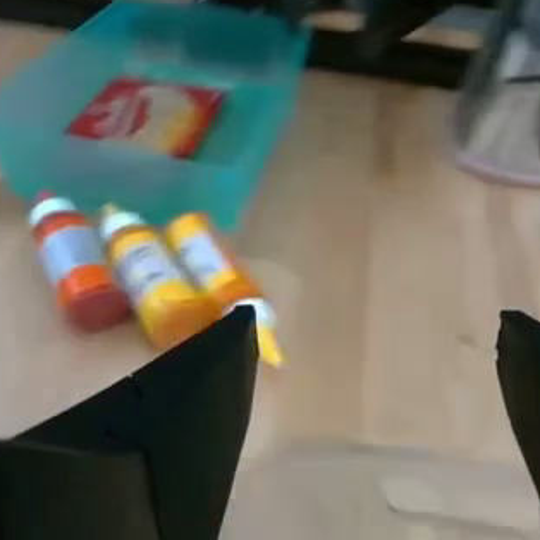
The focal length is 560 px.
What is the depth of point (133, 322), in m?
0.343
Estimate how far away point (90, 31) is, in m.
0.498
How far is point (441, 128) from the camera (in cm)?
57.1
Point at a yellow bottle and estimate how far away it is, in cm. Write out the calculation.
Pixel: (193, 239)
Edges: (178, 219), (282, 360)
Apparent size = sqrt((282 - 178)^2 + (360 - 219)^2) = 175 px
True size: about 11.4 cm
Distance = focal length * true size / apparent size = 560 * 11.4 / 175 = 36.5 cm
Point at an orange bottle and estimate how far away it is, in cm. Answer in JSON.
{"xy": [95, 305], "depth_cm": 32.1}
